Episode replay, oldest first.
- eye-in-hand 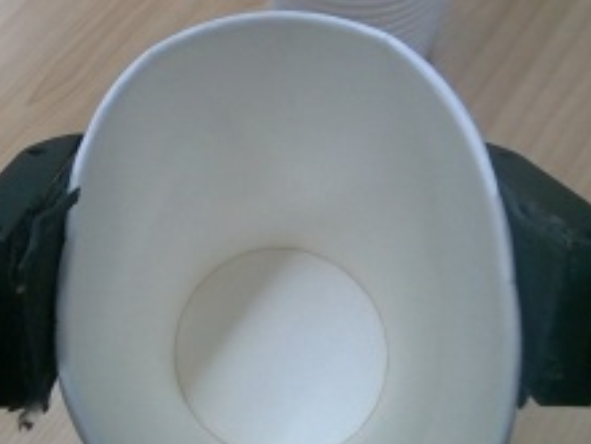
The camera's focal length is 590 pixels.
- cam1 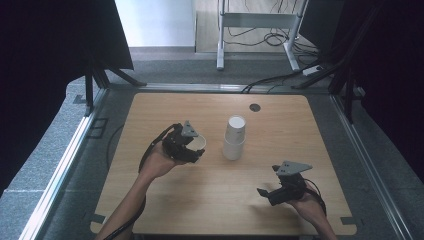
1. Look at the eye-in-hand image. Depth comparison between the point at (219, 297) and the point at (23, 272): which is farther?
The point at (219, 297)
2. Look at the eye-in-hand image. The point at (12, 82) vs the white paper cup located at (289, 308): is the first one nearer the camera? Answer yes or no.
No
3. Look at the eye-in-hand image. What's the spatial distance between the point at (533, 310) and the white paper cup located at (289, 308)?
Around 6.8 cm
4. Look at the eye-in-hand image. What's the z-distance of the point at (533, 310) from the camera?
Around 8.4 cm
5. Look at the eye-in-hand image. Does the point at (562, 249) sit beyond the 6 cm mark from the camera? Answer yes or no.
Yes
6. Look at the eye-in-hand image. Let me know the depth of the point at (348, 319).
Around 13.9 cm
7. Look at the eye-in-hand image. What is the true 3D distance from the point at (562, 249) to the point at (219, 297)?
Around 8.6 cm
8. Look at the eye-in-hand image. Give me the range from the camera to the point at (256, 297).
Around 14.4 cm
